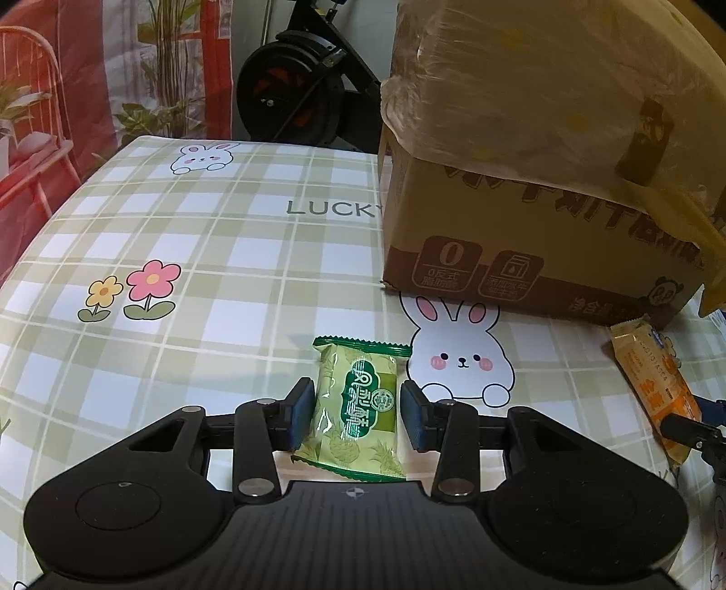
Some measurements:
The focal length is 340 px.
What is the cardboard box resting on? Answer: The checkered tablecloth.
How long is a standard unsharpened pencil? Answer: About 19 cm.
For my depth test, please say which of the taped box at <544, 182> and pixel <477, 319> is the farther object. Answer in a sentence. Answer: Of the taped box at <544, 182> and pixel <477, 319>, the more distant from the viewpoint is pixel <477, 319>.
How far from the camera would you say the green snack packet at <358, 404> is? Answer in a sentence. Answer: The camera is separated from the green snack packet at <358, 404> by 15.3 centimeters.
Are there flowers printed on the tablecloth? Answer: Yes, a pink one and a yellow-orange one are printed on it.
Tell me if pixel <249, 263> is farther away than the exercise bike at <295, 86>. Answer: no
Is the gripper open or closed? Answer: The gripper is open, with a gap between its two fingers.
